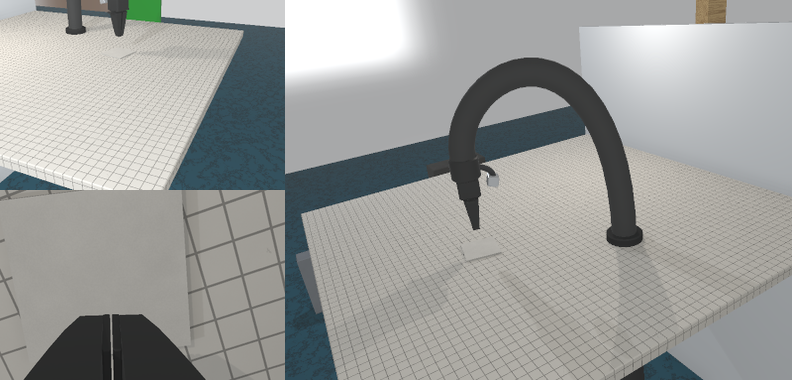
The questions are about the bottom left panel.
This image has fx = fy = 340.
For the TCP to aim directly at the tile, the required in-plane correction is 0.2 inches to the left and 0.4 inches up.
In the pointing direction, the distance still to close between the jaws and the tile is 2.3 inches.
